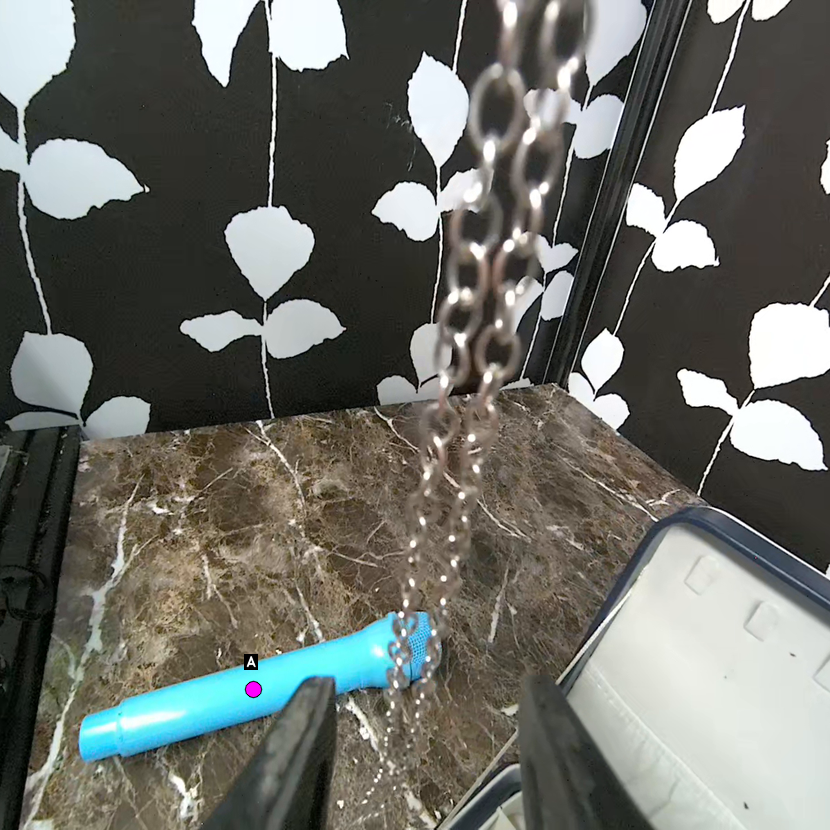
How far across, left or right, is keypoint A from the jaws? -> Left by 113 millimeters
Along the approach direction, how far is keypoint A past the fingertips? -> 141 millimeters
